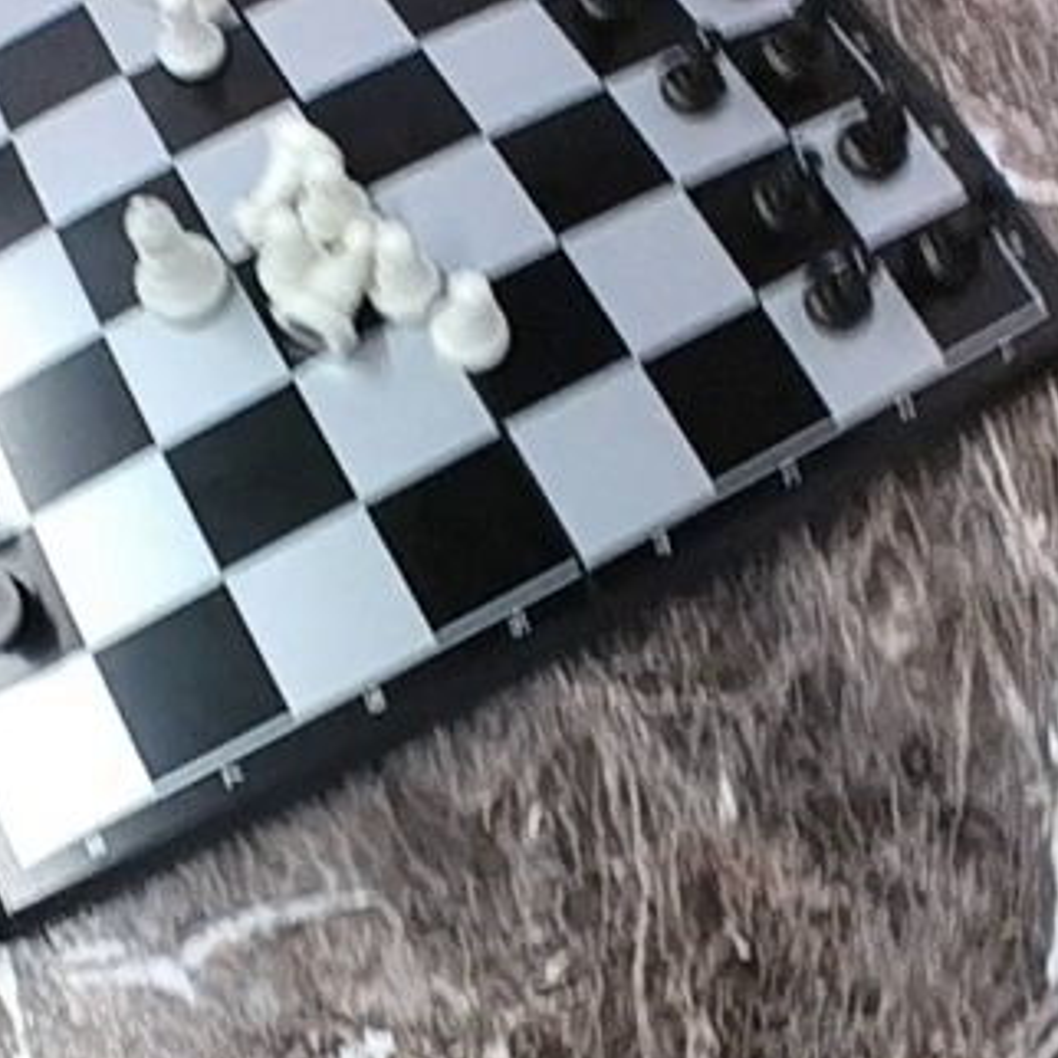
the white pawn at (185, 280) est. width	2 centimeters.
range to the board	23 centimeters.
